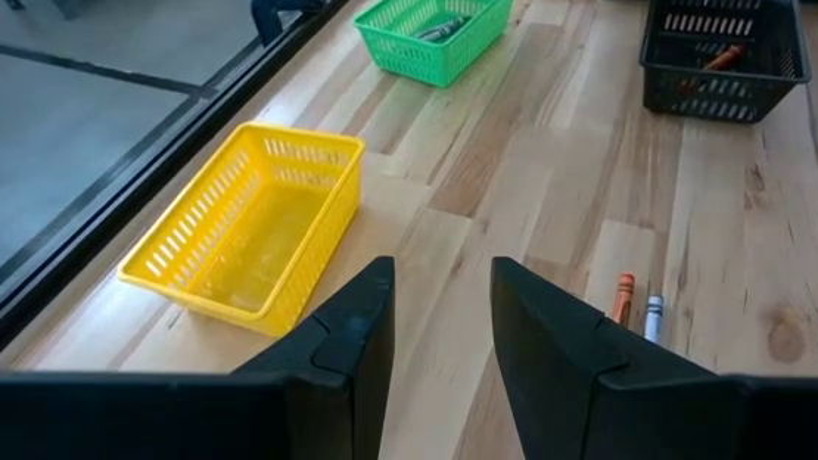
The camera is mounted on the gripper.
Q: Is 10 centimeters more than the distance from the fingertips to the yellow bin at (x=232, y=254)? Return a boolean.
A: false
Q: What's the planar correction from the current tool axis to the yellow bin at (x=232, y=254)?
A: left 14.2 centimeters and down 10.9 centimeters
